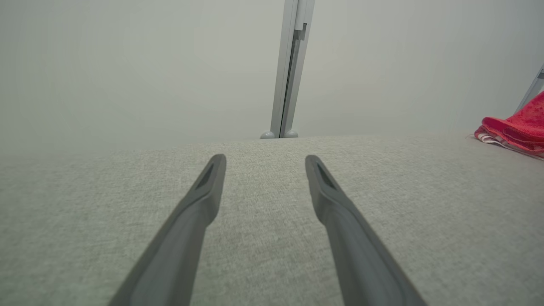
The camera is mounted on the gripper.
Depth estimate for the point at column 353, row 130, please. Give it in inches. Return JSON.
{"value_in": 25.3}

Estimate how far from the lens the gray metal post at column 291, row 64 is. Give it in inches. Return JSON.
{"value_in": 19.7}

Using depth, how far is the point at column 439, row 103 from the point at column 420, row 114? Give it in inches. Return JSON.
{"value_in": 2.9}

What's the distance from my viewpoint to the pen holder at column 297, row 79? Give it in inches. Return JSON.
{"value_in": null}

